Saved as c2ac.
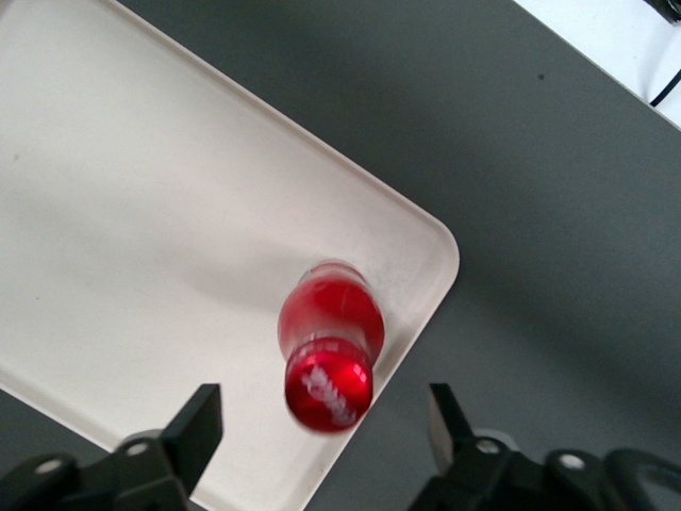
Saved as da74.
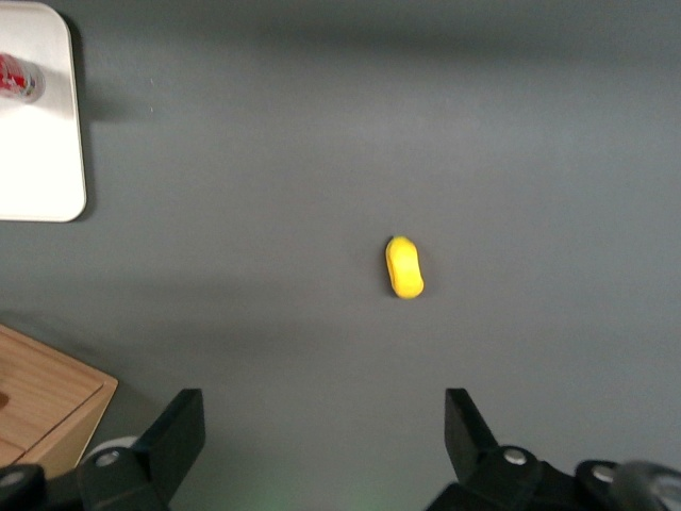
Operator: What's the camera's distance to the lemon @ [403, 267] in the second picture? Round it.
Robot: It's roughly 54 cm from the lens.
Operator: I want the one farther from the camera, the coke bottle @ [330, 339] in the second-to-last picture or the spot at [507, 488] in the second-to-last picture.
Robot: The coke bottle @ [330, 339] in the second-to-last picture sits farther back.
